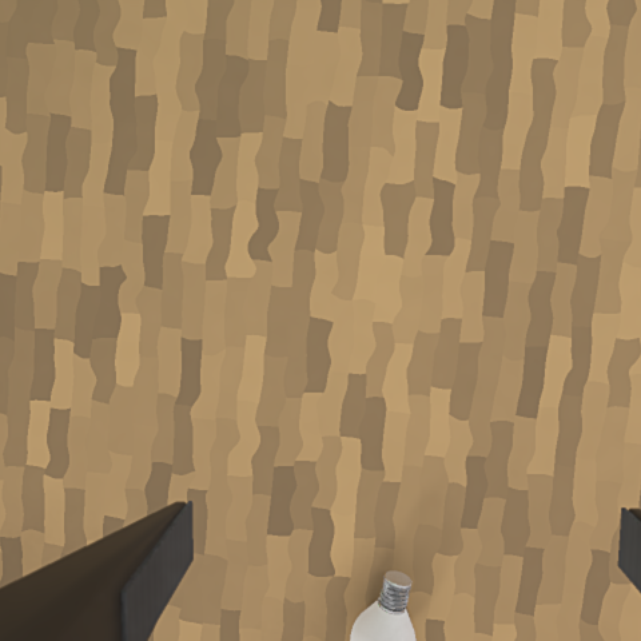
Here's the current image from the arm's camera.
[request] Distance between end-effector fingertips and the bulb located at (x=386, y=613)?
A. 0.470 meters
B. 0.118 meters
C. 0.235 meters
[reply] B.
[request] Alignment to point (x=476, y=553), two components please: lateral and vertical.
A. 0.039 meters to the right, 0.063 meters down
B. 0.039 meters to the left, 0.063 meters up
C. 0.039 meters to the right, 0.063 meters up
D. 0.039 meters to the left, 0.063 meters down
[reply] A.
[request] What's the along-axis gap between the gripper tips and point (x=168, y=462)?
A. 0.113 meters
B. 0.054 meters
[reply] A.
[request] how far is point (x=521, y=504) away from the gripper tips
A. 0.063 meters
B. 0.030 meters
C. 0.263 meters
D. 0.128 meters
[reply] D.
[request] State whether point (x=168, y=462) appears left or right of the gripper.
A. right
B. left
[reply] B.
